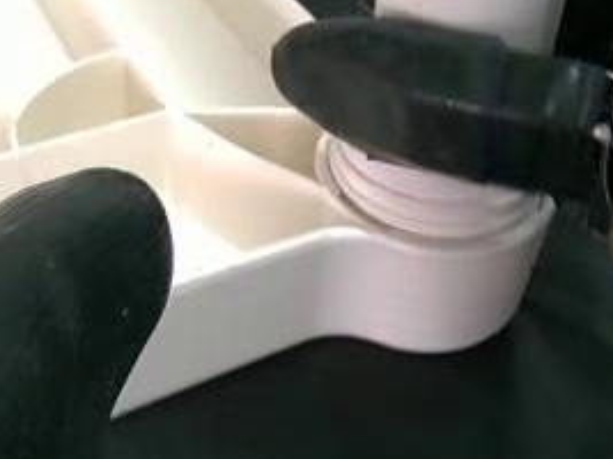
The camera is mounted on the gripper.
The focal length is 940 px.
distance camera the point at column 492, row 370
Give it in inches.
Around 8.7 inches.

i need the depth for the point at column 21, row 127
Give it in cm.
The camera is 22.2 centimeters from the point at column 21, row 127.

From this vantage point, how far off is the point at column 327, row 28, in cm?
Approximately 18.0 centimeters.

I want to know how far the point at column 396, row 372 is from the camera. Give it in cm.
It's 22.0 centimeters away.

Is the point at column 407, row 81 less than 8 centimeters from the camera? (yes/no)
no

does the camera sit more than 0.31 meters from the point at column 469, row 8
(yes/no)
no

